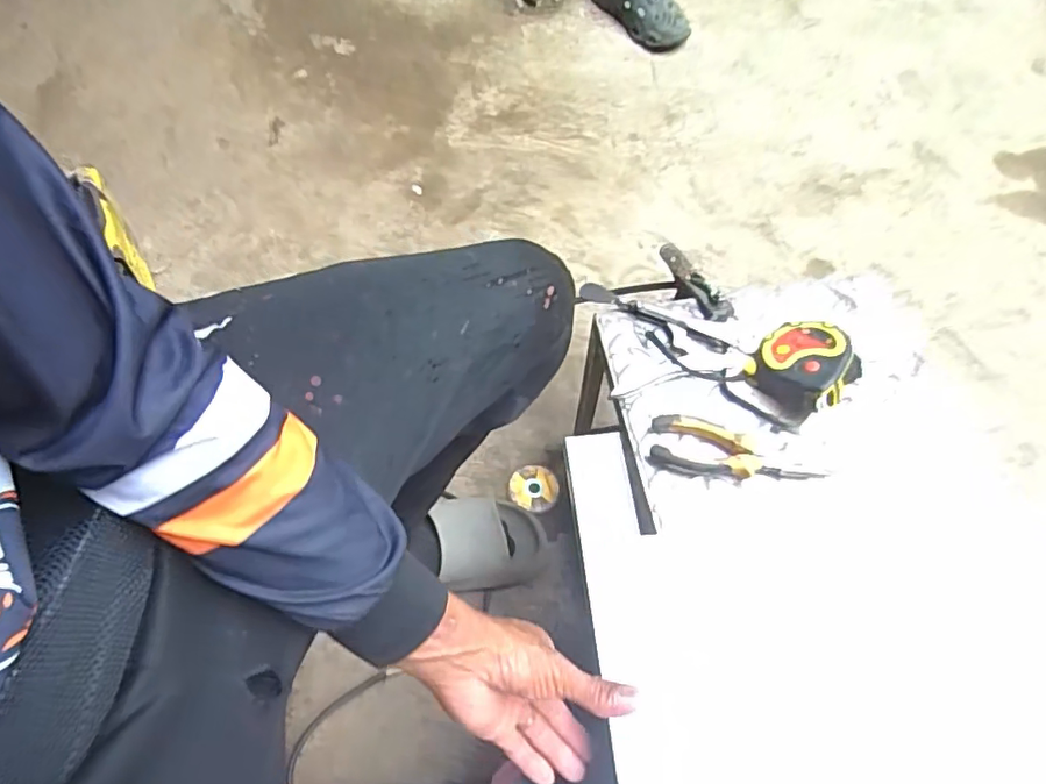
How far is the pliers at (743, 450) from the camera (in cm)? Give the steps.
Edge pixels: (647, 433), (827, 475)
True size across the view ≈ 16.7 cm
Size in the image = √((827 − 647)² + (475 − 433)²) = 185 px
Focal length ≈ 650 px
Depth = focal length × true size ÷ size in the image = 650 × 16.7 ÷ 185 = 58.7 cm
